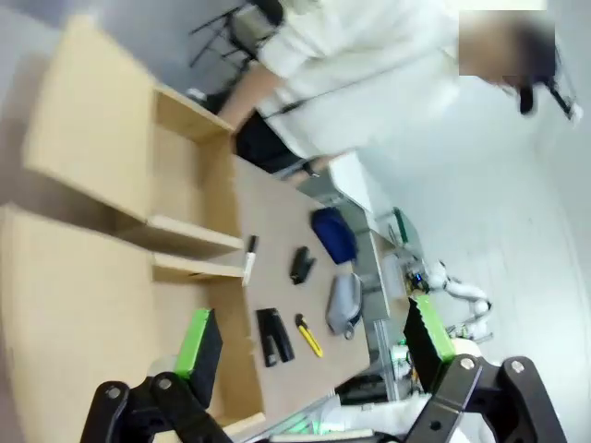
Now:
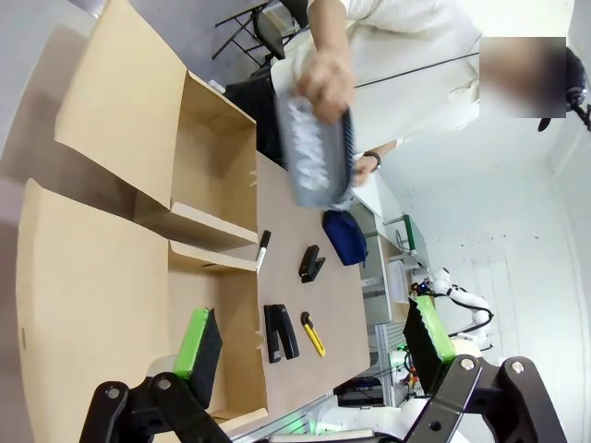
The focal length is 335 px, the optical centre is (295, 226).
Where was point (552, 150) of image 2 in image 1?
[539, 133]
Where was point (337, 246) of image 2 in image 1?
[327, 246]
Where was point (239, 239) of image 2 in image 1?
[223, 246]
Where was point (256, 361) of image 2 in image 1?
[249, 366]
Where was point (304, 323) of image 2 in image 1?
[298, 325]
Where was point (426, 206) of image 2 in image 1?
[416, 198]
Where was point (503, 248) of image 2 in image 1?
[497, 234]
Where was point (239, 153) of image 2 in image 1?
[216, 161]
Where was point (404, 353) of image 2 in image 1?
[406, 348]
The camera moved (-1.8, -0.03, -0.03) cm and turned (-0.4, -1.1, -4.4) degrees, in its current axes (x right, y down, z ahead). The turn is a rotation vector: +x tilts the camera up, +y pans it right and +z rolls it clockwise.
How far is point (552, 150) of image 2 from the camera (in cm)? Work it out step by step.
Same point in image 1: (539, 133)
Lens distortion: too large to triangulate
Estimated depth ≈ 259.7 cm
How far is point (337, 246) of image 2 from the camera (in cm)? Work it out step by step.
Same point in image 1: (327, 246)
Lens distortion: small
Corrected for the turn = (327, 246) rotated by (0.4, 1.1, 4.4) degrees = (332, 246)
Disparity in x = 332 − 337 = -5 px, too small to triangulate
Estimated depth ≈ 108.8 cm
